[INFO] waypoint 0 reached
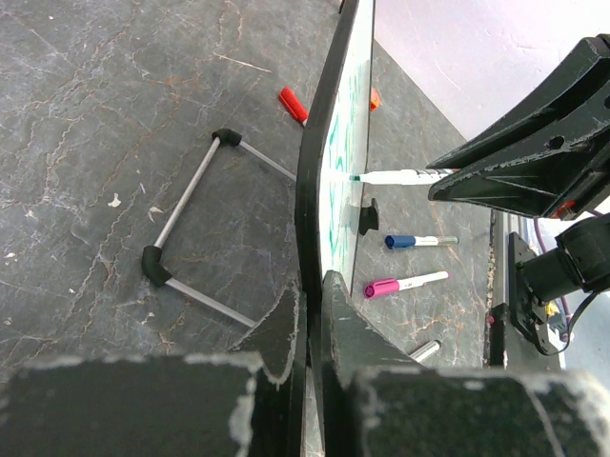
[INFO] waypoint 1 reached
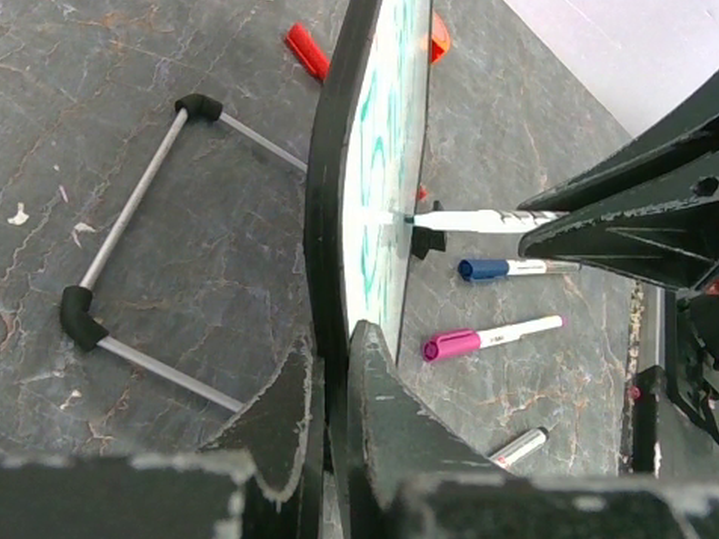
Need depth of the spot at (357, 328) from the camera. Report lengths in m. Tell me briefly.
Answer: 0.138 m.
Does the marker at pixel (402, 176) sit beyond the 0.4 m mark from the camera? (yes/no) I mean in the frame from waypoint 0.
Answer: No
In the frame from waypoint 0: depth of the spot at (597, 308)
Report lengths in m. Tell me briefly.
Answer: About 0.736 m from the camera.
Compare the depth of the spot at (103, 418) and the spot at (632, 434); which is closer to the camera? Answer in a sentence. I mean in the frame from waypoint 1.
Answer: The closer one is the spot at (103, 418).
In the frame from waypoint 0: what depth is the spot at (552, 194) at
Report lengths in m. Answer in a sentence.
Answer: The spot at (552, 194) sits about 0.259 m away.
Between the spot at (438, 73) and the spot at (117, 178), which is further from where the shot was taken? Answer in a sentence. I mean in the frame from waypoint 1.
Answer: My answer is the spot at (438, 73).
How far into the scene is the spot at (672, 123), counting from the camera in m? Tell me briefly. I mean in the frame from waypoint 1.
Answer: Roughly 0.267 m from the viewpoint.
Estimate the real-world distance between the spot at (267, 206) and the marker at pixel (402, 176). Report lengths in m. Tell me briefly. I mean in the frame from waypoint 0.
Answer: About 0.124 m.
